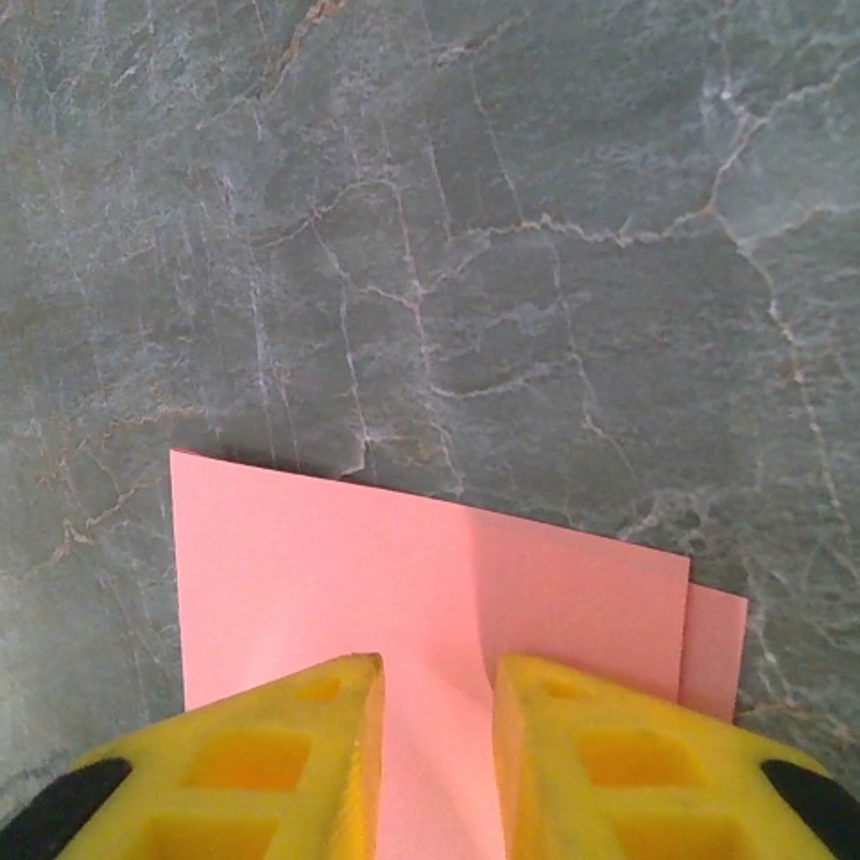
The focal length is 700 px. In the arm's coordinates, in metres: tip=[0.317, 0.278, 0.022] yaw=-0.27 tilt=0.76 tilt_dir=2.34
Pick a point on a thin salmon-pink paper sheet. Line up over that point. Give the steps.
Thin salmon-pink paper sheet: at (301, 572)
Where the gripper would land: (469, 673)
Error right in the picture ≈ -0.033 m
Error up in the picture ≈ 0.008 m
Picture right, in the arm's axes = (cos(yaw), sin(yaw)) = (cos(-0.27), sin(-0.27)) = (0.964, -0.267)
Picture up, in the arm's axes = (-sin(yaw), cos(yaw)) = (0.267, 0.964)
Move = error right × picture right + error up × picture up = -0.033 × (0.964, -0.267) + 0.008 × (0.267, 0.964) = (-0.030, 0.017) m
Goal = tip + move = (0.317, 0.278) + (-0.030, 0.017) = (0.287, 0.295) m
Length of the move = √((-0.030)² + 0.017²) = 0.034 m
Lined up before moving (within 0.02 m)? 0.034 ≥ 0.02, so no
